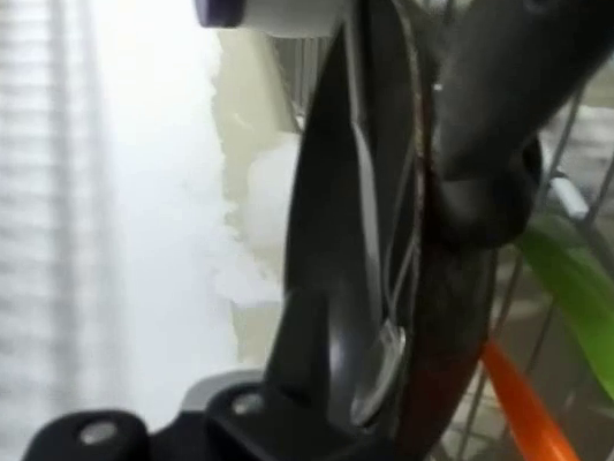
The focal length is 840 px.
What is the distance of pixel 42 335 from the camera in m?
0.527

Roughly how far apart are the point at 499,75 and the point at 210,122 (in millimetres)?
555

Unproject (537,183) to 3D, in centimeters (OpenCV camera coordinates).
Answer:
(6.1, -1.2, 21.8)

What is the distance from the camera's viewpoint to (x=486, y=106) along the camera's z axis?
0.148 metres

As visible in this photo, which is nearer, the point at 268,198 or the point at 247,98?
the point at 268,198

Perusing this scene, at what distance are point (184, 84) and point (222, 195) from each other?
0.136 metres

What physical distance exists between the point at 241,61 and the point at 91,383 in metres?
0.337

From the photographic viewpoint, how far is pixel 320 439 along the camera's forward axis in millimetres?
105

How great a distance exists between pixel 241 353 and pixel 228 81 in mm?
280

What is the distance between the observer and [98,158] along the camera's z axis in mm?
641

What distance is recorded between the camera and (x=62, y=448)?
0.108m

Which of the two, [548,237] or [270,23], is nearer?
[548,237]

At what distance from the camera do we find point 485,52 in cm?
14.0

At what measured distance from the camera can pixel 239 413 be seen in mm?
115

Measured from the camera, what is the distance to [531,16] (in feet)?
0.388

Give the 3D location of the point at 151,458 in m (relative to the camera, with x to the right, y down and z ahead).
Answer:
(-0.020, 0.030, 0.114)

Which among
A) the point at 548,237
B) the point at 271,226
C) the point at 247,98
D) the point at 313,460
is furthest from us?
the point at 247,98

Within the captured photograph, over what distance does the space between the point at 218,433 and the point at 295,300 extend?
0.041 m

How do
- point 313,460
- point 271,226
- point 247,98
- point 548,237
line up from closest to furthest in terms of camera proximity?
point 313,460 < point 548,237 < point 271,226 < point 247,98

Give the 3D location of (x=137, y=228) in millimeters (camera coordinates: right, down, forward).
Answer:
(-114, -1, 594)

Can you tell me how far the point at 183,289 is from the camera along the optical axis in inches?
21.87

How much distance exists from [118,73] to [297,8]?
356mm

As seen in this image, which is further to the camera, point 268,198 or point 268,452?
point 268,198
